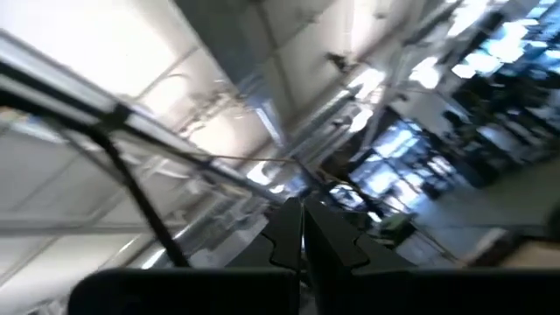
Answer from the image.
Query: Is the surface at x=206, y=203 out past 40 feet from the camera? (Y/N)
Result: N
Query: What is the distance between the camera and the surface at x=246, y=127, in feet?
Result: 13.5 feet
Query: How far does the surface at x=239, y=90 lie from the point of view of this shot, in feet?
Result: 9.7 feet
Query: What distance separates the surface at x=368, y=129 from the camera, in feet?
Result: 18.1 feet
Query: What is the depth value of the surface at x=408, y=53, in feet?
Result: 16.1 feet
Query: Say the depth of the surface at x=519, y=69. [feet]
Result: 14.0 feet
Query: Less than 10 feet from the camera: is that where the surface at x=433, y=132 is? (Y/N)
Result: N
